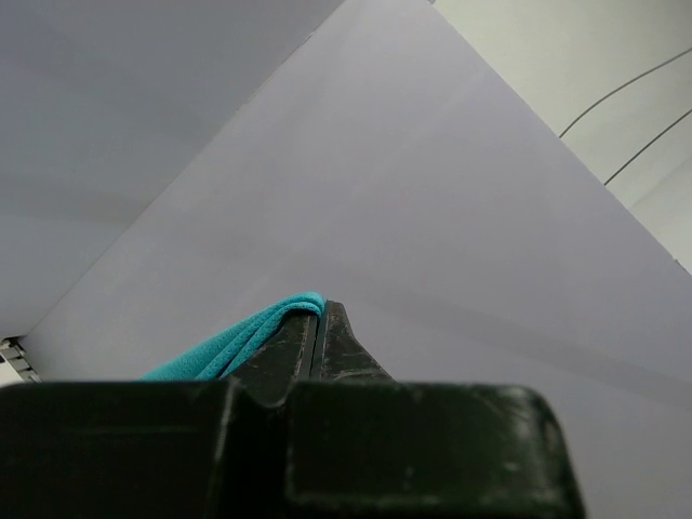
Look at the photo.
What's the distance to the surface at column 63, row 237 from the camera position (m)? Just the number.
0.687
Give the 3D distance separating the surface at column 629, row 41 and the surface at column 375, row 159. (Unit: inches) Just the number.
48.1
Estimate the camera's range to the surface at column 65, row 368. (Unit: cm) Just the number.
82.5
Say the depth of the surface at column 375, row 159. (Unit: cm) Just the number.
70.9
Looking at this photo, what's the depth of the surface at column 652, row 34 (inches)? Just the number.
53.1
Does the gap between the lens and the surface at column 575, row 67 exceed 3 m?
no
